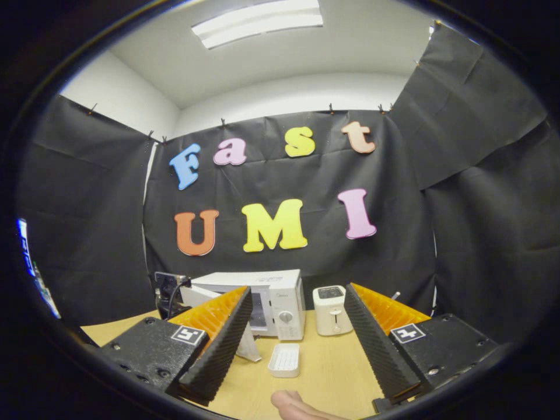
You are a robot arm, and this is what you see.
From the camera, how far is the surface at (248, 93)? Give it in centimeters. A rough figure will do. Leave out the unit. 176
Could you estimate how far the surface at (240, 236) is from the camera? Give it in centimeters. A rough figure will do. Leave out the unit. 103
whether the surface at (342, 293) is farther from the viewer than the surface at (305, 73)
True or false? false
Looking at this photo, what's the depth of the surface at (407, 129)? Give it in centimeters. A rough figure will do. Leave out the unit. 86
